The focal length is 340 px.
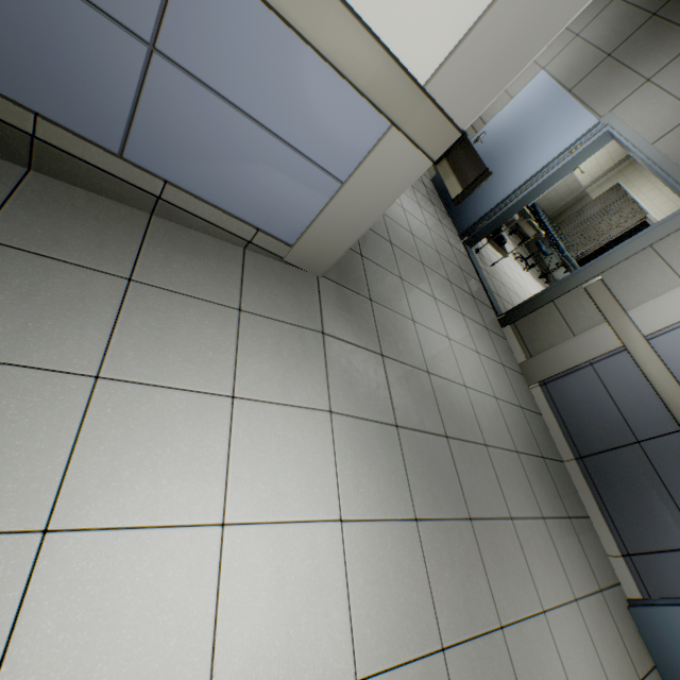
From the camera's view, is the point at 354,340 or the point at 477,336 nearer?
the point at 354,340

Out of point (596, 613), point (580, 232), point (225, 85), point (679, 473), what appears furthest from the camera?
point (580, 232)

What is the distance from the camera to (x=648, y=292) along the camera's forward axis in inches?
130

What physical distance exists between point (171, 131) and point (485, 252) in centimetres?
568

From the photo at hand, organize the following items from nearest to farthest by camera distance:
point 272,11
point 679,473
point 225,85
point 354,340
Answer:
point 272,11
point 225,85
point 354,340
point 679,473

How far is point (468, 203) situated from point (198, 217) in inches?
184

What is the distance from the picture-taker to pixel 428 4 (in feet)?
4.13

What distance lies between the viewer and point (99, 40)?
4.08 feet

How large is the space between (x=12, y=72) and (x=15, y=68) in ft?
0.08

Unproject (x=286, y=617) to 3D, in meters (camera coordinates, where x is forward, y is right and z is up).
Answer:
(1.17, -0.19, -0.96)

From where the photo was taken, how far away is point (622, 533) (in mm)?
2965

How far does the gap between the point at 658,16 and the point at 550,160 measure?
6.00 feet

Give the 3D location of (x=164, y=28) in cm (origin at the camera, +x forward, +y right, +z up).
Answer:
(123, -64, 113)

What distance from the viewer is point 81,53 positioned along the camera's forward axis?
1267 mm

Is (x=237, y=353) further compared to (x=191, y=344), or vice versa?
(x=237, y=353)

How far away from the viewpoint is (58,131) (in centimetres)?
145

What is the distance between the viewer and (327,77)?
141 centimetres

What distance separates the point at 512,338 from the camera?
13.9 feet

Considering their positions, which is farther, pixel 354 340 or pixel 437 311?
pixel 437 311

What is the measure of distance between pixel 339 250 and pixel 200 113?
985 mm

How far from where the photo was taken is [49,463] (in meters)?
1.06

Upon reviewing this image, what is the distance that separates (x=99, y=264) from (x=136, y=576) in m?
1.23

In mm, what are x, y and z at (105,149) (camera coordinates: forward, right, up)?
(1541, -1062, 864)
